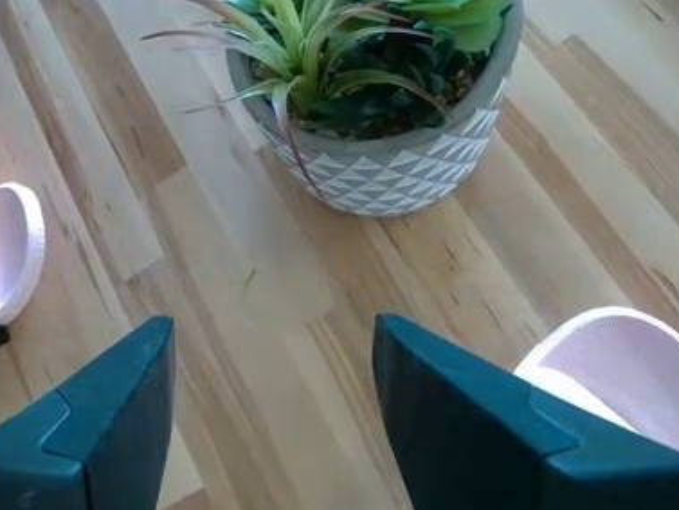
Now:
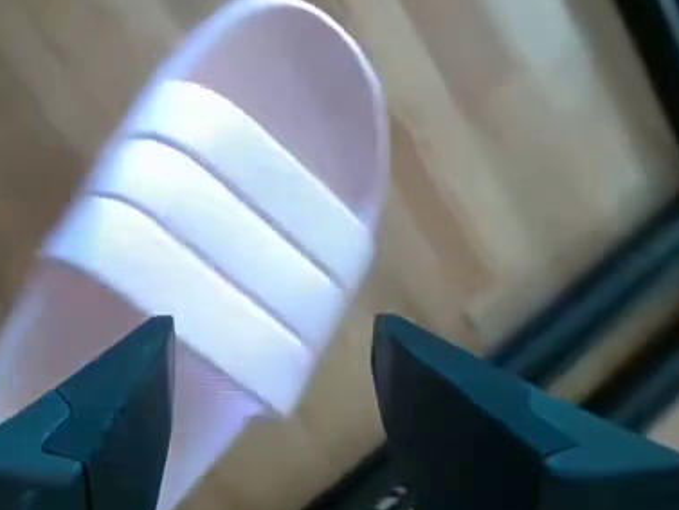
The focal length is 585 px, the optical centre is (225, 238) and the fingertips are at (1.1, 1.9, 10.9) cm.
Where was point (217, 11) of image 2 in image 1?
[569, 320]
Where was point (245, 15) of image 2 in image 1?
[586, 323]
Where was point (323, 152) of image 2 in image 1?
[667, 416]
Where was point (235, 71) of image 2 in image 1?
[579, 360]
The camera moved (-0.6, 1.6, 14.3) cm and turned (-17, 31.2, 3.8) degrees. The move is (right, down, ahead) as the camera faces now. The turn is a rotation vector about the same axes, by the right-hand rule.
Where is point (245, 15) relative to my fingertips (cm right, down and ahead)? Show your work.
Match in image 1: (586, 323)
Lens distortion: small
With the camera's turn undone = (586, 323) rotated by (17, -31.2, -3.8) degrees = (228, 134)
Shift in y = 134 - 15 = 119 px
Pixels from centre = 134 - 238 = -104 px
Depth = (focal length * move down - pixels from centre * move ahead) / shift = (585 * 1.6 - (-104) * 14.3) / 119 = (936 - (-1487.2)) / 119 = 2423.2 / 119 = 20.4 cm
Right of the camera = (x - centre x) * depth / focal length = (245 - 225) * 20.4 / 585 = 0.7 cm
Down from the camera = (y - centre y) * depth / focal length = (15 - 238) * 20.4 / 585 = -7.8 cm
Offset = (right, down, depth) - fingertips = (0.7, -7.8, 20.4) - (1.1, 1.9, 10.9) = (-0.4, -9.7, 9.5) cm
Would closing now pinch that exact spot? no
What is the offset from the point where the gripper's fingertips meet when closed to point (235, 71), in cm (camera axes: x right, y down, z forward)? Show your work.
Match in image 1: (579, 360)
Lens distortion: small
With the camera's turn undone = (579, 360) rotated by (17, -31.2, -3.8) degrees = (222, 165)
Shift in y = 165 - 71 = 94 px
Pixels from centre = 165 - 238 = -73 px
Depth = (focal length * move down - pixels from centre * move ahead) / shift = (585 * 1.6 - (-73) * 14.3) / 94 = (936 - (-1043.9)) / 94 = 1979.9 / 94 = 21.1 cm
Right of the camera = (x - centre x) * depth / focal length = (235 - 225) * 21.1 / 585 = 0.4 cm
Down from the camera = (y - centre y) * depth / focal length = (71 - 238) * 21.1 / 585 = -6.0 cm
Offset = (right, down, depth) - fingertips = (0.4, -6.0, 21.1) - (1.1, 1.9, 10.9) = (-0.7, -7.9, 10.2) cm
Would closing now pinch that exact spot? no
